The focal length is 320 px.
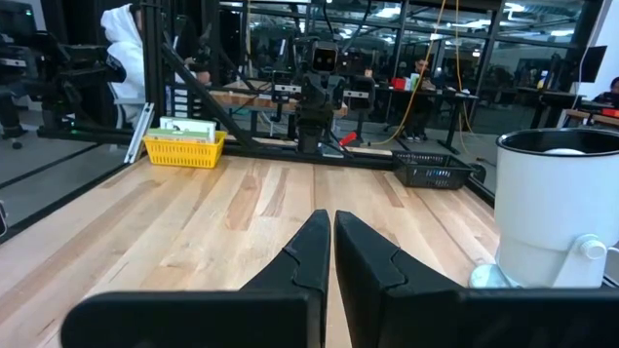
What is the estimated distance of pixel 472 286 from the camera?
37.5 centimetres

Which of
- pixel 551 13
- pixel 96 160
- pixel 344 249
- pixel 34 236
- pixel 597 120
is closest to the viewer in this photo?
pixel 344 249

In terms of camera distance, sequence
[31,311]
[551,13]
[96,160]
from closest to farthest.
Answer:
[31,311] < [96,160] < [551,13]

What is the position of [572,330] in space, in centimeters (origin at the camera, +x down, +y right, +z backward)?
(1.8, 3.0, -3.6)

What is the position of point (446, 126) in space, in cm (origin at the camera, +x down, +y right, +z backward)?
(-68.9, 198.2, -457.5)

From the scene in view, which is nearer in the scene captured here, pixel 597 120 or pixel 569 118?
pixel 597 120

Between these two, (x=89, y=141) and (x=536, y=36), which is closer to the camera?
(x=89, y=141)

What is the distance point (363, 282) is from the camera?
0.074 metres

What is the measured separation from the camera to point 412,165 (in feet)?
2.190

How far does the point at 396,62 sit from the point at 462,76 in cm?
101.0

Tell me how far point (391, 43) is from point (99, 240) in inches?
172.83

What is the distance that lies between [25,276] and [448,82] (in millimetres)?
4831

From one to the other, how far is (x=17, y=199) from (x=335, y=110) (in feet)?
1.707

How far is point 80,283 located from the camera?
0.321 meters

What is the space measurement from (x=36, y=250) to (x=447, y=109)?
4.842 m

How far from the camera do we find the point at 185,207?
1.624 feet

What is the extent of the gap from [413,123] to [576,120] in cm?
174.5

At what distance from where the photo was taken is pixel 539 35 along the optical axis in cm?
410.5

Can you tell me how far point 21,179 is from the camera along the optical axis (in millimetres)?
530

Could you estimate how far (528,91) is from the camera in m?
4.196

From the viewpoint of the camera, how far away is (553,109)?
353.1 cm

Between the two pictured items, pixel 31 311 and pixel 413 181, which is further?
pixel 413 181

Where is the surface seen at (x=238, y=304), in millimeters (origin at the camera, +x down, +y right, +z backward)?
(14, -8, -35)
